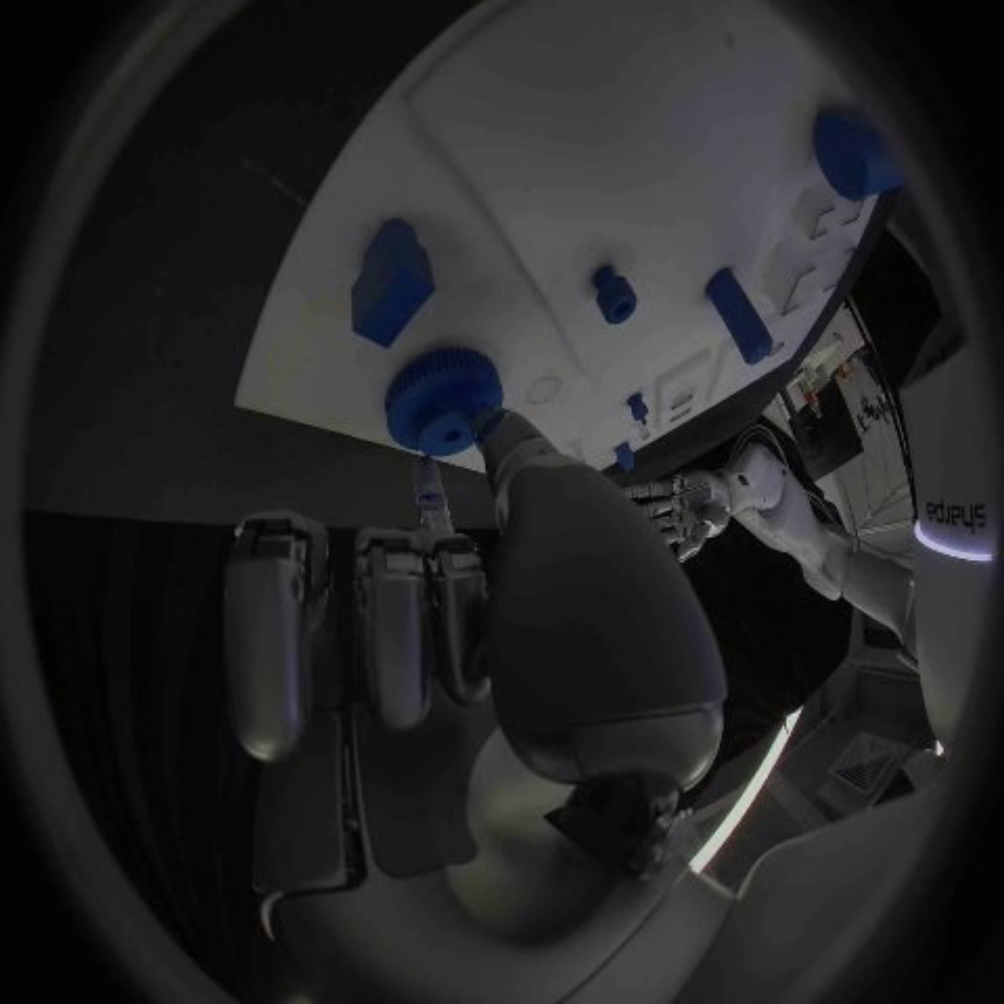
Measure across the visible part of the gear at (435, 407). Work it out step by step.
Real span ~ 5.2 cm
Opposite edges: (408, 446), (475, 352)
Apparent span = sqrt((475 - 408)**2 + (446 - 352)**2) = 115 px
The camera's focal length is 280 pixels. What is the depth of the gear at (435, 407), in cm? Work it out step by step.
Distance from the camera = focal length * real span / apparent span = 280 * 5.2 / 115 = 12.7 cm
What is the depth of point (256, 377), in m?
0.09
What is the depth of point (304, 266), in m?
0.06
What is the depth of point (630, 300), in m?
0.08
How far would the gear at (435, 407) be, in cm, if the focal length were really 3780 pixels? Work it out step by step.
Distance from the camera = focal length * real span / apparent span = 3780 * 5.2 / 115 = 170.9 cm
